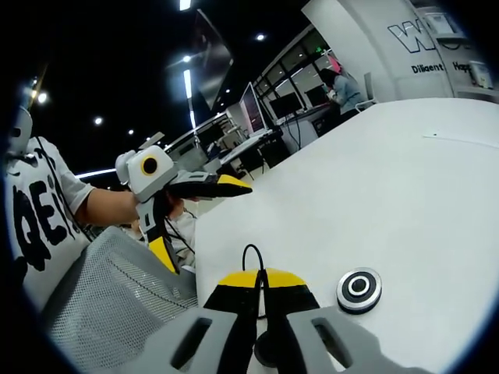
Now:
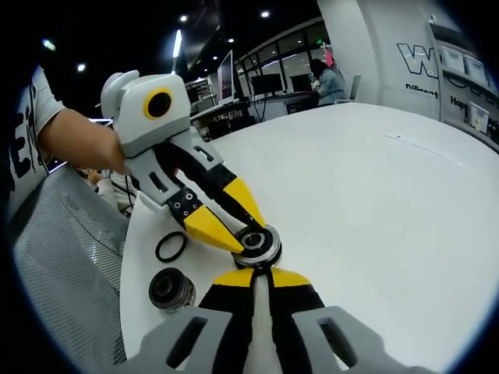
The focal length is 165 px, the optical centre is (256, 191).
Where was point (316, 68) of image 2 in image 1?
[327, 77]
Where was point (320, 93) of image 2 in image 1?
[339, 103]
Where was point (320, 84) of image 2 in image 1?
[336, 93]
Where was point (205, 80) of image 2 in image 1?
[224, 114]
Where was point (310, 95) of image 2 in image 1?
[330, 106]
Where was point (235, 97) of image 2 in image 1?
[268, 127]
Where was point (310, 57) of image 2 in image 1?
[317, 67]
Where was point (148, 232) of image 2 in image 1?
hidden
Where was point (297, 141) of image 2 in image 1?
[348, 165]
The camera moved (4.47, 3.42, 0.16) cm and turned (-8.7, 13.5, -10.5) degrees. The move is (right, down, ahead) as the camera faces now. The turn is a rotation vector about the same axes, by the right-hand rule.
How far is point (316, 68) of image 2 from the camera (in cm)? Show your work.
In image 1: (327, 77)
Lens distortion: too large to triangulate
Depth by eye: about 160.8 cm
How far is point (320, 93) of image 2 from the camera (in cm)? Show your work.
In image 1: (339, 103)
Lens distortion: too large to triangulate
Depth by eye: about 174.8 cm
